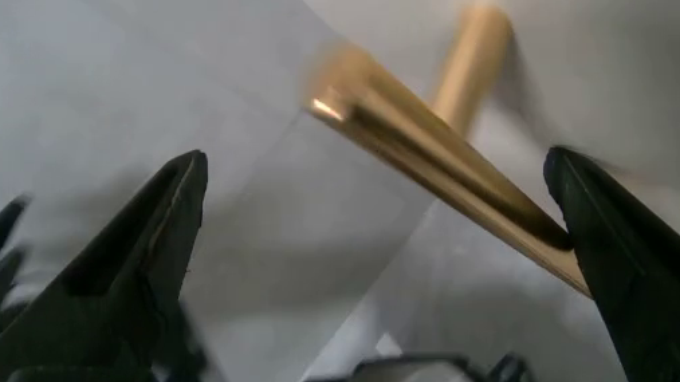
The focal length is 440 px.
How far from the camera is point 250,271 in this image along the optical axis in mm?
768

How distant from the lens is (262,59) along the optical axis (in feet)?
1.812

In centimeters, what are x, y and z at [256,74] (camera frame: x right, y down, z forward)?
(-10.7, -15.1, 56.2)

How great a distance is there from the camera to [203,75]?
0.537m

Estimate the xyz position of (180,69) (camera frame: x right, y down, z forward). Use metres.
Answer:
(-0.191, -0.147, 0.522)

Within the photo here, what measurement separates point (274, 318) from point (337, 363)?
202mm

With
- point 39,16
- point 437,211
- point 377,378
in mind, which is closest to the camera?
point 39,16

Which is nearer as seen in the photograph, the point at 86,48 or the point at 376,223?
the point at 86,48

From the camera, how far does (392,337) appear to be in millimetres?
884

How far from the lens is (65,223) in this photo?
581 millimetres

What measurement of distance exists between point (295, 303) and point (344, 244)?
159mm

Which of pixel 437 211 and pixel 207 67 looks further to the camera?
pixel 437 211

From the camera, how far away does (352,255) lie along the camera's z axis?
2.793 feet

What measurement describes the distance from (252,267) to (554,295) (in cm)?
49.6

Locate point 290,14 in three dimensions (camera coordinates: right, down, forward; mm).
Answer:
(-61, -218, 533)

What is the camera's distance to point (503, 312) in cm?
74.1

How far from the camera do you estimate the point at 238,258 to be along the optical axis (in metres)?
0.741

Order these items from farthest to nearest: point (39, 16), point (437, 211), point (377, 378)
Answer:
point (437, 211)
point (377, 378)
point (39, 16)

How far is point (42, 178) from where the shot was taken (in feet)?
1.762

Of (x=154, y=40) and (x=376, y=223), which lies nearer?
(x=154, y=40)

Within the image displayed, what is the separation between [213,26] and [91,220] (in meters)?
0.311

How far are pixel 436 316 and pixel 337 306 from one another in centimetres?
21.2

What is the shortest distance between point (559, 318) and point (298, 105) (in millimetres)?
512
